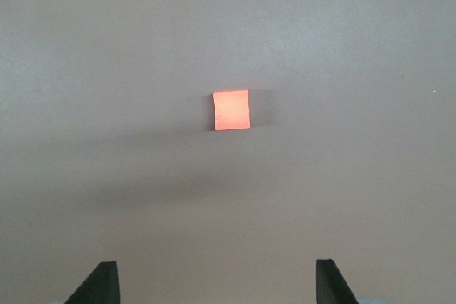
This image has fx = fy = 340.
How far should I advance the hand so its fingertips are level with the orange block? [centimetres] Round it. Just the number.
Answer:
41
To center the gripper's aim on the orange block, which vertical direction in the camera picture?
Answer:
up
